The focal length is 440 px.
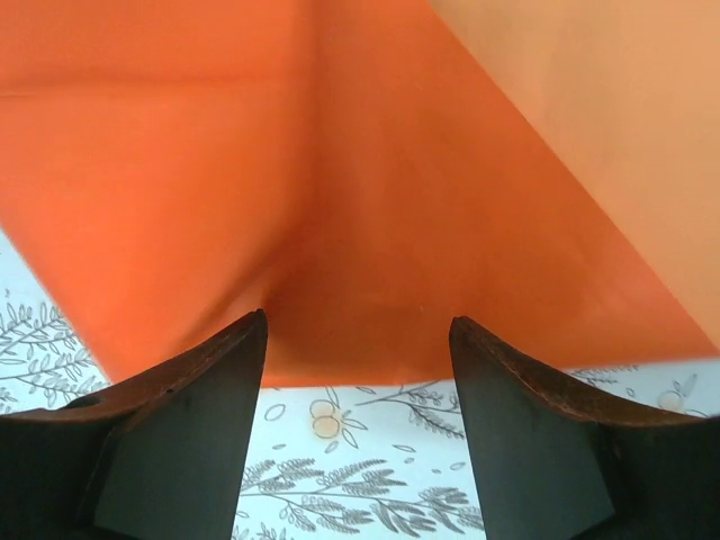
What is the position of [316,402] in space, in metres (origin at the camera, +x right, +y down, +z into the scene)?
(-0.018, 0.053, 0.175)

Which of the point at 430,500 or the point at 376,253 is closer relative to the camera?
the point at 376,253

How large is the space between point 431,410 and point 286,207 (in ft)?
0.32

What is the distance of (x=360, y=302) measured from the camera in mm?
165

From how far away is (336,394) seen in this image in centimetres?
17.5

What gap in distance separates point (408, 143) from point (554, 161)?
5.2 cm

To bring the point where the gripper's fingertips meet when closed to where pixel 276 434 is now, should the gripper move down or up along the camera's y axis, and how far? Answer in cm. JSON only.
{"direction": "down", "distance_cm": 4.8}

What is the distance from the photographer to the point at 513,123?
0.15 m

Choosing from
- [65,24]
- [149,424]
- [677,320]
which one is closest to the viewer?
[149,424]

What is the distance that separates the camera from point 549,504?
7.3 centimetres

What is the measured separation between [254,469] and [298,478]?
1.8 cm

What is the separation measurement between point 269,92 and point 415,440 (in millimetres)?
143

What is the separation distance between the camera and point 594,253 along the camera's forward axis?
16.2 centimetres

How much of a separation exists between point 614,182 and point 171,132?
0.517ft

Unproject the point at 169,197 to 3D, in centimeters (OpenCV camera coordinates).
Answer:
(-6.8, -2.5, 15.6)

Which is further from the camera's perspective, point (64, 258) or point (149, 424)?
point (64, 258)

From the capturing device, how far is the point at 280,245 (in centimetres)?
16.1

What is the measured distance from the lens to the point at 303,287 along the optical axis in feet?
0.54

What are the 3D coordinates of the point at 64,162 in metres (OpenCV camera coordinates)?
(-0.103, -0.037, 0.152)

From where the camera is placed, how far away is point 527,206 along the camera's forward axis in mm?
157

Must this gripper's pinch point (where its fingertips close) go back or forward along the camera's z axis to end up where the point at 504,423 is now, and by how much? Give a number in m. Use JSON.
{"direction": "back", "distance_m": 0.055}

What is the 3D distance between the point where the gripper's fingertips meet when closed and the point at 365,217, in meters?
0.04

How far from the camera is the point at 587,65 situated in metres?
0.15

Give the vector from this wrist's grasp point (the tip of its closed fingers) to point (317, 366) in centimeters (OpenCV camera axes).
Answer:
(-1.5, 1.9, 2.2)

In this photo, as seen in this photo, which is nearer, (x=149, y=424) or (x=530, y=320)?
(x=149, y=424)

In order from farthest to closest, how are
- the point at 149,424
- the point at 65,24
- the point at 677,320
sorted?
the point at 677,320 → the point at 65,24 → the point at 149,424

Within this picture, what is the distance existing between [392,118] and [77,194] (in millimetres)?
114
